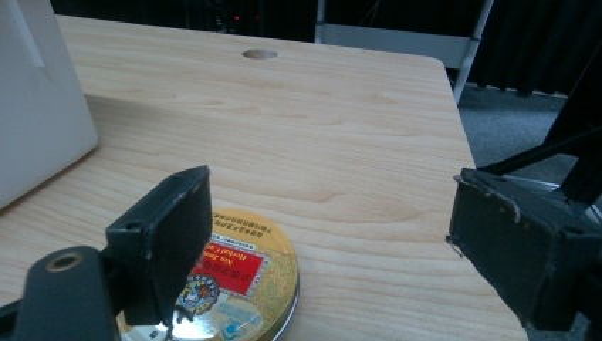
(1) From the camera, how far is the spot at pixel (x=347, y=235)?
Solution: Close to 17.4 cm.
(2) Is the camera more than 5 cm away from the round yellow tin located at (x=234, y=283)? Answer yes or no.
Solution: Yes.
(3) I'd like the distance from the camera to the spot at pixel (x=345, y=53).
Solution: It's about 45.5 cm away.
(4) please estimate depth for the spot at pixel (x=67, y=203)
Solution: 18.3 cm from the camera.
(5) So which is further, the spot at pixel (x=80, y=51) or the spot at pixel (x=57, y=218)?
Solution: That's the spot at pixel (x=80, y=51).
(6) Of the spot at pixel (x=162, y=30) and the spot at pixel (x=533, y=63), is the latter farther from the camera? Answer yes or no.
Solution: Yes.
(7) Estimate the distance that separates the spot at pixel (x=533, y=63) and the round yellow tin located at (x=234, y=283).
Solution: ~201.1 cm
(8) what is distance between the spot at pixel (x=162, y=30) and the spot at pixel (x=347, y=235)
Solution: Approximately 50.0 cm.
